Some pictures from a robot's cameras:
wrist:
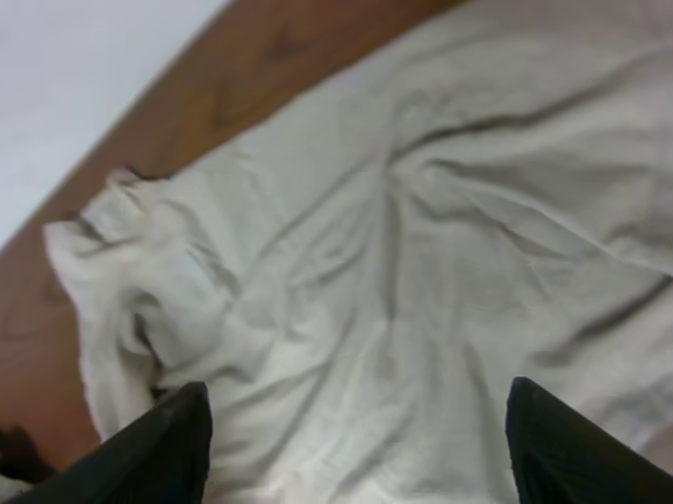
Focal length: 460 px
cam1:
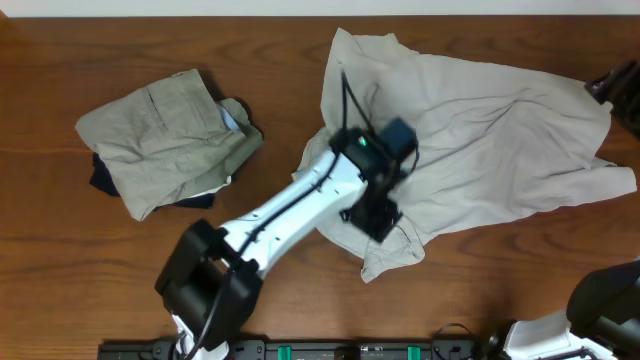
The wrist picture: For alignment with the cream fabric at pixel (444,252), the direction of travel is right.
